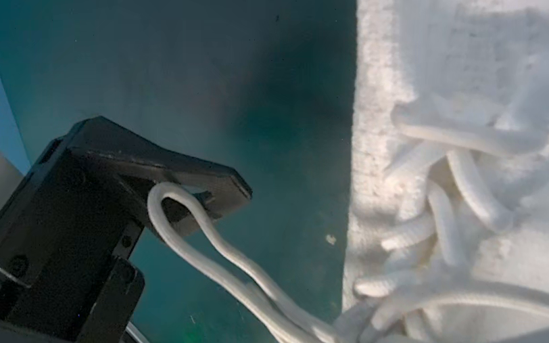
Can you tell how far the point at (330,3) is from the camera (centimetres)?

16.6 centimetres

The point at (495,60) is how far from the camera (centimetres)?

10.8 centimetres

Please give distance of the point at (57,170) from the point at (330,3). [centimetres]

12.0 centimetres

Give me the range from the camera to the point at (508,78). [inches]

4.2 inches

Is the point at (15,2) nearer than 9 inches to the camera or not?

no

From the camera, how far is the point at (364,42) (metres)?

0.117 metres

